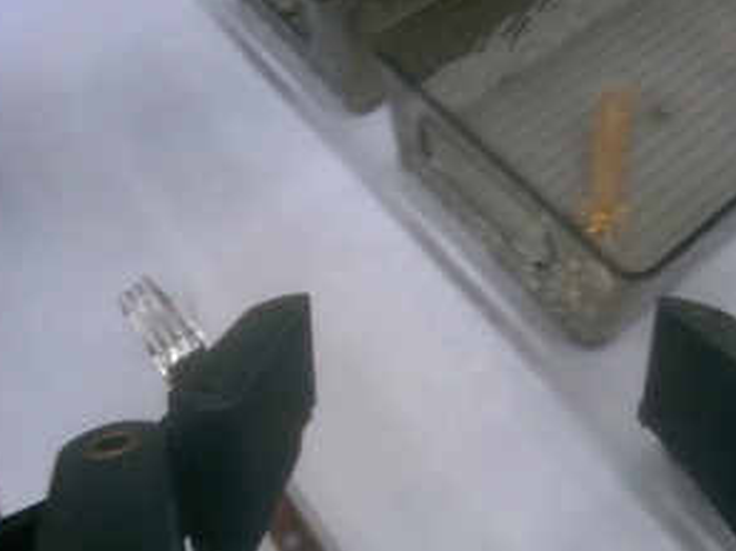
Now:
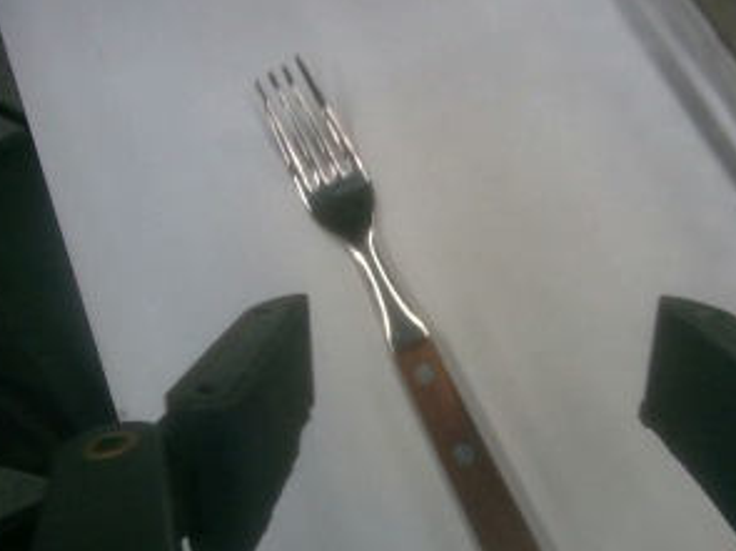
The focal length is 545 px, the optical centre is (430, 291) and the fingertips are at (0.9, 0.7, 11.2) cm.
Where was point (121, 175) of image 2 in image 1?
[19, 383]
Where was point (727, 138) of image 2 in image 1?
[460, 270]
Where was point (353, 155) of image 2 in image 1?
[196, 333]
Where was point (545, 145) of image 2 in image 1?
[336, 299]
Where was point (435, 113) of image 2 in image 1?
[255, 291]
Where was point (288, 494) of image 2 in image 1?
out of view
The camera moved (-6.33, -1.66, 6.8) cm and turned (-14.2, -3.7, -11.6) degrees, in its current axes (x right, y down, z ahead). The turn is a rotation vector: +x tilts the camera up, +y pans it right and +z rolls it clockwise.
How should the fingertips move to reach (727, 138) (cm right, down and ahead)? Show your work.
Same point in image 1: (460, 270)
Lens distortion: small
Without the rotation = (460, 270) rotated by (14.2, 3.7, 11.6) degrees = (515, 142)
Shift in x = 515 - 727 = -212 px
Pixels from centre = 515 - 430 = 85 px
Depth = (focal length * move right - pixels from centre * move ahead) / shift = (545 * (-6.33) - 85 * 6.8) / (-212) = (-3449.85 - 578) / (-212) = -4027.85 / (-212) = 19.0 cm
Right of the camera = (x - centre x) * depth / focal length = (727 - 430) * 19.0 / 545 = 10.4 cm
Down from the camera = (y - centre y) * depth / focal length = (138 - 291) * 19.0 / 545 = -5.3 cm
From the fingertips = (right, down, depth) - fingertips = (10.4, -5.3, 19.0) - (0.9, 0.7, 11.2) = (9.5, -6.0, 7.8) cm
Would the fingertips close on that exact spot? no
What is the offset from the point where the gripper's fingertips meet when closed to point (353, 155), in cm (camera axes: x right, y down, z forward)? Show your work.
Same point in image 1: (196, 333)
Lens distortion: small
Without the rotation = (196, 333) rotated by (14.2, 3.7, 11.6) degrees = (242, 154)
Shift in x = 242 - 353 = -111 px
Pixels from centre = 242 - 430 = -188 px
Depth = (focal length * move right - pixels from centre * move ahead) / shift = (545 * (-6.33) - (-188) * 6.8) / (-111) = (-3449.85 - (-1278.4)) / (-111) = -2171.45 / (-111) = 19.6 cm
Right of the camera = (x - centre x) * depth / focal length = (353 - 430) * 19.6 / 545 = -2.8 cm
Down from the camera = (y - centre y) * depth / focal length = (155 - 291) * 19.6 / 545 = -4.9 cm
From the fingertips = (right, down, depth) - fingertips = (-2.8, -4.9, 19.6) - (0.9, 0.7, 11.2) = (-3.7, -5.6, 8.4) cm
Would the fingertips close on that exact spot? no
